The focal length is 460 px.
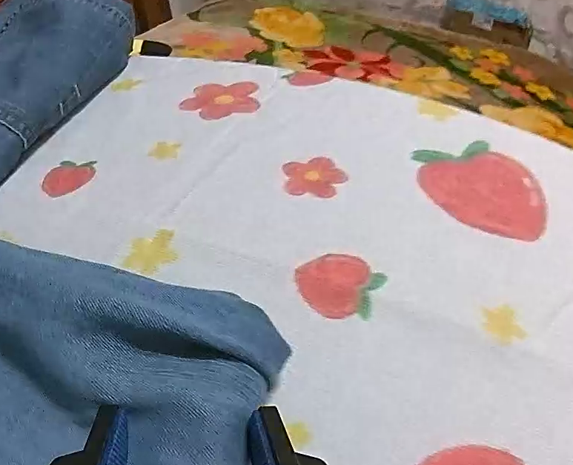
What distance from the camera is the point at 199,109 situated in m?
0.344

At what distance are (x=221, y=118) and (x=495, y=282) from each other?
0.215 m

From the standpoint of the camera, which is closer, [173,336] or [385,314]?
[173,336]

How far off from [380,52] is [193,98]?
0.826 m

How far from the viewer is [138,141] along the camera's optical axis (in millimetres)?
317

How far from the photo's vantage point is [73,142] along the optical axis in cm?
32.0

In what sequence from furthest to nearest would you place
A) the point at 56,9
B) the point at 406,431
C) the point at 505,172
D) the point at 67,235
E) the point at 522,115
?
the point at 522,115, the point at 56,9, the point at 505,172, the point at 67,235, the point at 406,431

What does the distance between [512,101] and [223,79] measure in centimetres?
79.8

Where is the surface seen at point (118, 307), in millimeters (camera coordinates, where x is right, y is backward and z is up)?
(-59, -159, -26)

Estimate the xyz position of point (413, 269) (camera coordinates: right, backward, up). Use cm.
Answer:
(6.5, -23.3, -1.7)

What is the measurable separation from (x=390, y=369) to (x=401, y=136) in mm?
177

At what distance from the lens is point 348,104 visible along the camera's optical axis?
0.344 metres

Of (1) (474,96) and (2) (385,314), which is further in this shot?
(1) (474,96)

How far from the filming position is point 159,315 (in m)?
0.157

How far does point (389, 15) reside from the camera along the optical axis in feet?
5.835

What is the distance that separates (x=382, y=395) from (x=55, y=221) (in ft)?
0.681

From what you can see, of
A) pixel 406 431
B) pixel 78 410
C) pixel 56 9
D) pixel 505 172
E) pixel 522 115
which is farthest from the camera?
pixel 522 115

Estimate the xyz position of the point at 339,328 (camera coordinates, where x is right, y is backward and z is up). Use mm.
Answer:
(25, -209, -42)

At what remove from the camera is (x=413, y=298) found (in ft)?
0.727

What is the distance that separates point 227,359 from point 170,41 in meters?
1.059

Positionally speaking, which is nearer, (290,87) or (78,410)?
(78,410)

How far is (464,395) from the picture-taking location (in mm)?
185

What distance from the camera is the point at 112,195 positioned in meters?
0.275
